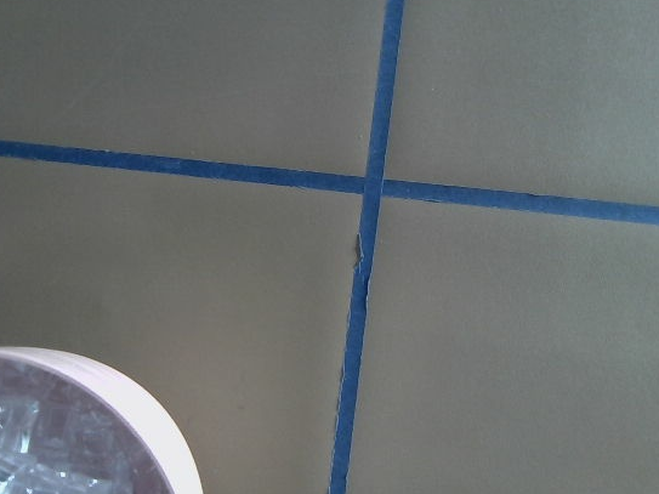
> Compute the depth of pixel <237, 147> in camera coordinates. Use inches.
13 in
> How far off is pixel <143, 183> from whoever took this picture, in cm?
34 cm
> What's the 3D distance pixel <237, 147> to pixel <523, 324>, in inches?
8 in
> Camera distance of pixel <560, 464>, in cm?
33 cm
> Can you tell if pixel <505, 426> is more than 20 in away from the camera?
no
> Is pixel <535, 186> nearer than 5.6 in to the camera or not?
no
